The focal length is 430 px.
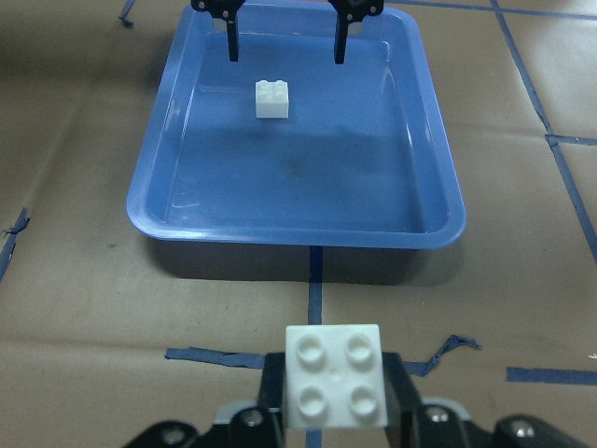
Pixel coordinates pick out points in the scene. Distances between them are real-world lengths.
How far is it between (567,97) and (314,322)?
0.396 m

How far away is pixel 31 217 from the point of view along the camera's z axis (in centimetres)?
35.3

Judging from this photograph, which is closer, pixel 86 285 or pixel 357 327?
pixel 357 327

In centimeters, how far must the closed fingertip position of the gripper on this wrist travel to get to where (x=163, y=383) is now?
16.9

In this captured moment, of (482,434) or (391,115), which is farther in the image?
(391,115)

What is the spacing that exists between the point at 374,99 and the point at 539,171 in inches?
7.02

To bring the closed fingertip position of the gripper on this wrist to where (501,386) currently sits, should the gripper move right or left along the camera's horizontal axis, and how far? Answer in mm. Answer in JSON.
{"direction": "right", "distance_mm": 125}

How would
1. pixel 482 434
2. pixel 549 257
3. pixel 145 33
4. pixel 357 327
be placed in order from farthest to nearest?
pixel 145 33 > pixel 549 257 > pixel 357 327 > pixel 482 434

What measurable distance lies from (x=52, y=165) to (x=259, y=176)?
0.186m

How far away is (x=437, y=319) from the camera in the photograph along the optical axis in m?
0.321

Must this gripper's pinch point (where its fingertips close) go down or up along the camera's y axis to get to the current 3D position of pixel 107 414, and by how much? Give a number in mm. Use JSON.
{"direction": "down", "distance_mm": 63}

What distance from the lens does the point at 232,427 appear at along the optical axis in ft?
0.345

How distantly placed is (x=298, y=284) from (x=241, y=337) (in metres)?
0.059

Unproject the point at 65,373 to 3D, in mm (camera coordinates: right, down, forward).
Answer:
(-158, 101, 285)

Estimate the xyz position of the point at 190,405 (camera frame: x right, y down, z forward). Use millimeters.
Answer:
(-73, 119, 278)

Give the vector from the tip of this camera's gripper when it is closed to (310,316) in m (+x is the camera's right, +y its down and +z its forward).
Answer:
(-0.006, 0.010, 0.156)

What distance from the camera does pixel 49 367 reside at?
0.287 metres

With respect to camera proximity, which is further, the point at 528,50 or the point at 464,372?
the point at 528,50

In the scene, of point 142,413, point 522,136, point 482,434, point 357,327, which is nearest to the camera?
point 482,434

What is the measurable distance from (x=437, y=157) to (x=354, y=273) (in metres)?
0.128

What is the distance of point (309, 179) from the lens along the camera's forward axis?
39.1cm

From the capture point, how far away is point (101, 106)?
0.433 meters

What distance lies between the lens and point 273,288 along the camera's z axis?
32.7 centimetres

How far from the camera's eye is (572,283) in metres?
0.346

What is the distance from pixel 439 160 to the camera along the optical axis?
1.216ft

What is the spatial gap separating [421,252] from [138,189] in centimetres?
23.1

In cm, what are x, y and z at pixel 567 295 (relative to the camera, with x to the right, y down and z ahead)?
(20.8, 5.9, 33.9)
